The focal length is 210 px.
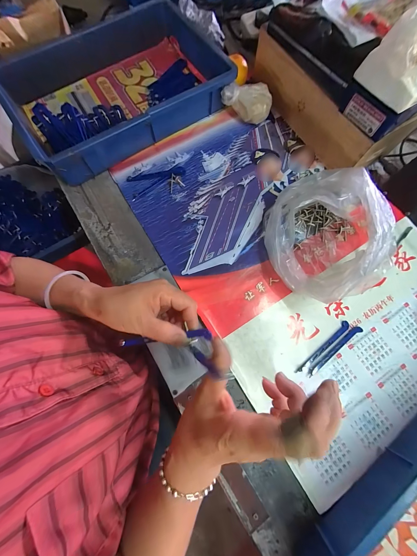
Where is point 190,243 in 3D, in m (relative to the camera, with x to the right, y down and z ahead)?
(-0.036, -0.066, 0.405)

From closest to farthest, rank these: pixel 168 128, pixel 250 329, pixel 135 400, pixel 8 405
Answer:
pixel 8 405 < pixel 135 400 < pixel 250 329 < pixel 168 128

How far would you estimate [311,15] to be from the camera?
0.341m

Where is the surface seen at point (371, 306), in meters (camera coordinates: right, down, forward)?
(0.296, 0.052, 0.379)

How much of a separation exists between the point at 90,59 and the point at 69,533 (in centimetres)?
85.9

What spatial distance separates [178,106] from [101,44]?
0.304 m

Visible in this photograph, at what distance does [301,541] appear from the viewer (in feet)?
0.956

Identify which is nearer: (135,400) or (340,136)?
(135,400)

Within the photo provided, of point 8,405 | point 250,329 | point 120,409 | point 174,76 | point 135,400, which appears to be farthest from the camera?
point 174,76

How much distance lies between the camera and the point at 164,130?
1.476 feet

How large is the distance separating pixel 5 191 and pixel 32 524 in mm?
696

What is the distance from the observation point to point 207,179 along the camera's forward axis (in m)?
0.449

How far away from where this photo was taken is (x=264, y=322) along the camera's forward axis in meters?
0.369

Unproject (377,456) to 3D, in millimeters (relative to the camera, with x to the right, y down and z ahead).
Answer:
(257, 272, 318)

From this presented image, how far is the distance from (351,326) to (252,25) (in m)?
0.764

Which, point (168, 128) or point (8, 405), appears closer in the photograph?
point (8, 405)

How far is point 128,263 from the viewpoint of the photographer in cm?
39.6

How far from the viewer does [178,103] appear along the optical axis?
40.6 centimetres

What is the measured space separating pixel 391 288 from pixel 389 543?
37.0 cm

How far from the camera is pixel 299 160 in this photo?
46.1 cm

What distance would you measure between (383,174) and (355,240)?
0.174 metres

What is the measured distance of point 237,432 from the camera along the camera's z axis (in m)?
0.149
